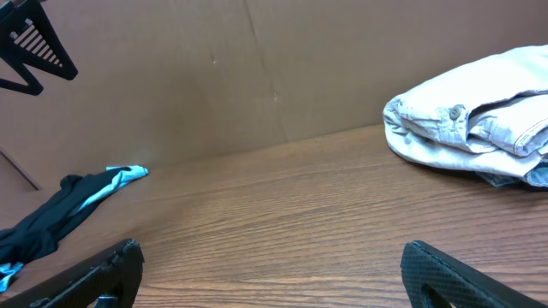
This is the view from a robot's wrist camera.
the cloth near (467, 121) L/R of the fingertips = right
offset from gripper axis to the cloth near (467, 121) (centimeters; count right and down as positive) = [23, 3]
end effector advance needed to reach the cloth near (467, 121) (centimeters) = 25
